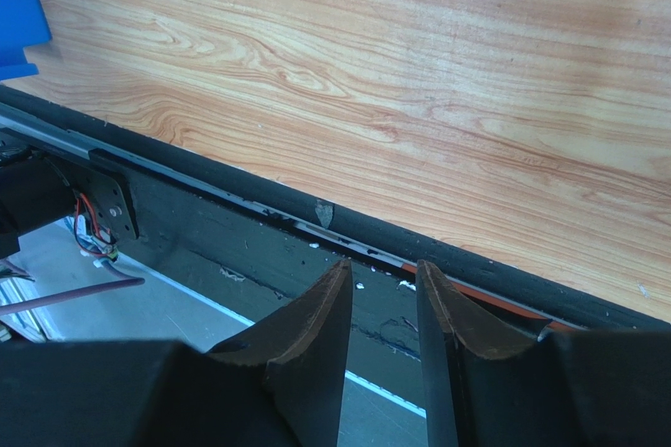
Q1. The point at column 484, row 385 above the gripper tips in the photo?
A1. No.

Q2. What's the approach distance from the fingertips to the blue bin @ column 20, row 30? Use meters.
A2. About 0.216 m.

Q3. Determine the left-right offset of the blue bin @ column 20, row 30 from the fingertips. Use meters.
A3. 0.270 m left.

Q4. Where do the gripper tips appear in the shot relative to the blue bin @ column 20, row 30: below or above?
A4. Below.

